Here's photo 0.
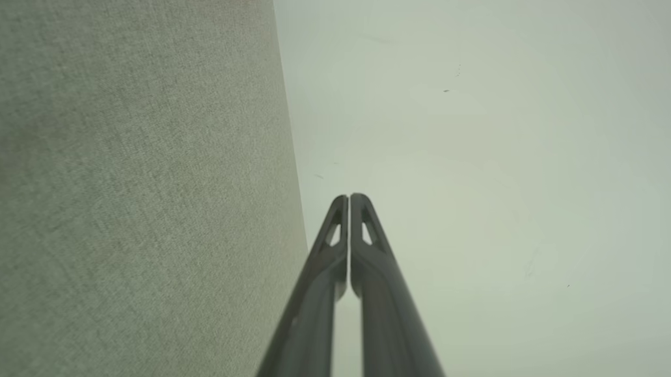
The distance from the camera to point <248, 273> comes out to 12.8 inches.
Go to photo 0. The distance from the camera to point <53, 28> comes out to 5.1 inches.
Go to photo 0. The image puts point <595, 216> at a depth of 22.2 inches.
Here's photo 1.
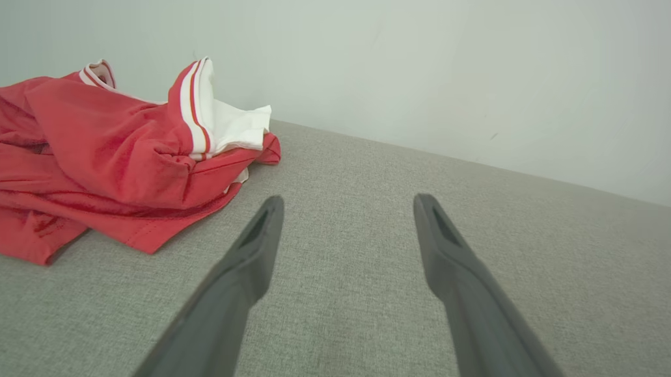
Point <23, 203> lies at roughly 8.5 inches from the camera.
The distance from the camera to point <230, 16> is 22.2 inches.
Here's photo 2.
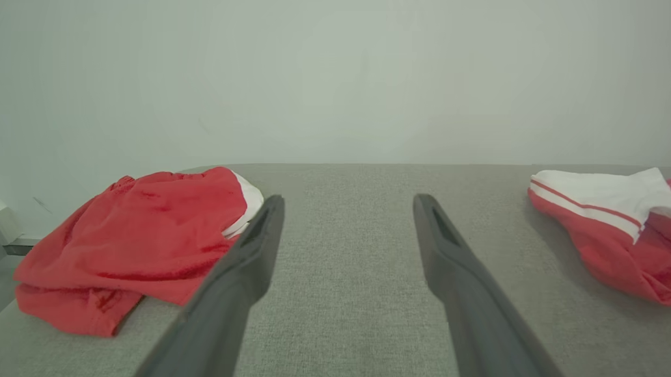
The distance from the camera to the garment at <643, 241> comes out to 9.2 inches.
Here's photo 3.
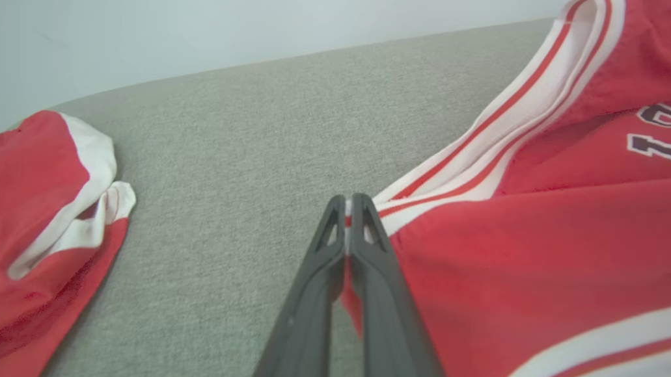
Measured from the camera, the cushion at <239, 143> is 8.7 inches away.
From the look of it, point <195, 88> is 11.6 inches from the camera.
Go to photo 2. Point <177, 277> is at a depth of 10.3 inches.
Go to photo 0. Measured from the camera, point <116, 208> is 6.3 inches away.
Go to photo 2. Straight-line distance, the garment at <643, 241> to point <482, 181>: 7.8 inches.
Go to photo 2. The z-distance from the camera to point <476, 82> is 23.4 inches.
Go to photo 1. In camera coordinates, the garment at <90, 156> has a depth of 8.7 inches.
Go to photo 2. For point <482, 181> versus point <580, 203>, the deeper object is point <482, 181>.
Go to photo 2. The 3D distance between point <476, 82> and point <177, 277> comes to 23.2 inches.
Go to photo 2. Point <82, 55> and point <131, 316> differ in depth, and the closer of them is point <131, 316>.
